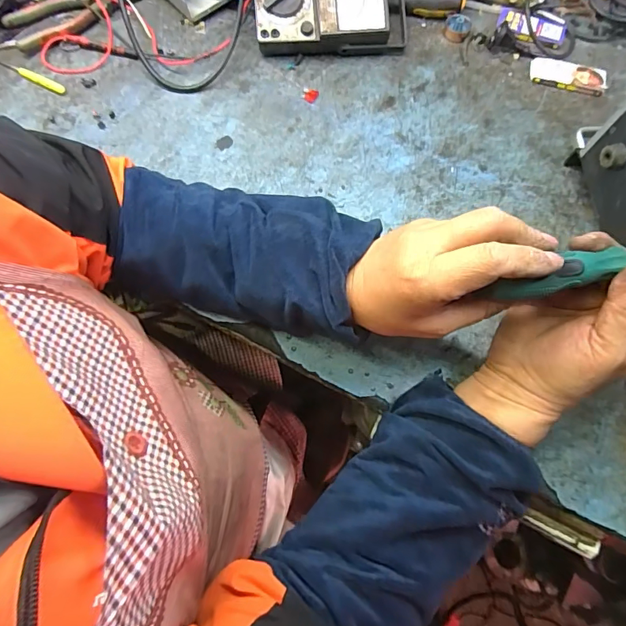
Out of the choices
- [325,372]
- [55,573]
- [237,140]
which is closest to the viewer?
[55,573]

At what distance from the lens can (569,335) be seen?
30.8 centimetres

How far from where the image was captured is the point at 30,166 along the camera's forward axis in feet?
0.985

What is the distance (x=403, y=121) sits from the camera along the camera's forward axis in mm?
523

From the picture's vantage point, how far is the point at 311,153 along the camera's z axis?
1.655 feet

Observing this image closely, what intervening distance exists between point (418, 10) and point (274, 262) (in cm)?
49.5

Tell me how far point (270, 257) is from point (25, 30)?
530 mm

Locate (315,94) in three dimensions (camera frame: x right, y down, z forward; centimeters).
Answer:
(0.3, -27.8, 54.1)

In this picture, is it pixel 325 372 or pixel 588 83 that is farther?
pixel 588 83

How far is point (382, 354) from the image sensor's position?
41.9 cm

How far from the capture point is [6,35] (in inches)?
22.29

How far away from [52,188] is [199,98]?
0.964ft

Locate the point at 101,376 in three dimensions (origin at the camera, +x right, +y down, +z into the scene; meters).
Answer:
(-0.134, 0.040, 0.286)

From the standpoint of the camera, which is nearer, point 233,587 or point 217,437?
point 233,587

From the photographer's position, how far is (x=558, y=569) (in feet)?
3.430

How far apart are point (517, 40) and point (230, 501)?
2.159 feet

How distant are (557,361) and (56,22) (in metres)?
0.721

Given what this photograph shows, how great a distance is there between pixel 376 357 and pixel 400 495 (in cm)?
12.3

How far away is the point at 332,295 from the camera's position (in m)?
0.321

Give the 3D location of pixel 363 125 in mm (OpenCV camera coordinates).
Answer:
(61, -229, 519)

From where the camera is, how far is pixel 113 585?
206 millimetres

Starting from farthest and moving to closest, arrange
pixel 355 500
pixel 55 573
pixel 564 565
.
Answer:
1. pixel 564 565
2. pixel 355 500
3. pixel 55 573

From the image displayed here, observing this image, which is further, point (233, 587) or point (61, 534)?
point (233, 587)
